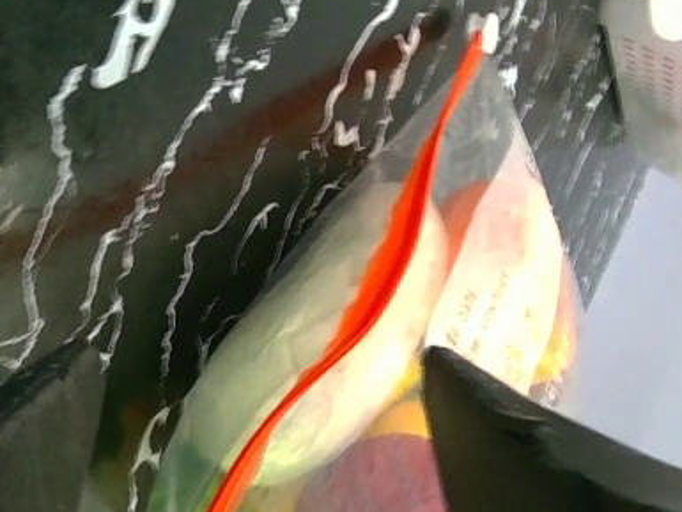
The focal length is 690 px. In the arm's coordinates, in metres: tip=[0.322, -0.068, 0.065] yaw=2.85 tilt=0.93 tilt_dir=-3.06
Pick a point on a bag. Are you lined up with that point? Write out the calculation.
Bag: at (443, 232)
Spot straight below the gripper: (92, 264)
Error right in the picture ≈ 0.104 m
Error up in the picture ≈ -0.018 m (measured parallel to the ground, though from here the point appears above the landing spot)
Picture right, in the arm's axes = (cos(yaw), sin(yaw)) = (cos(2.85), sin(2.85)) = (-0.958, 0.287)
Picture up, in the arm's axes = (-sin(yaw), cos(yaw)) = (-0.287, -0.958)
Move = error right * picture right + error up * picture up = 0.104 * (-0.958, 0.287) + (-0.018) * (-0.287, -0.958) = (-0.094, 0.047) m
New position = tip + move = (0.322, -0.068) + (-0.094, 0.047) = (0.228, -0.021) m
Length of the move = sqrt((-0.094)^2 + 0.047^2) = 0.105 m
Lined up (within 0.02 m)? 0.105 >= 0.02, so no
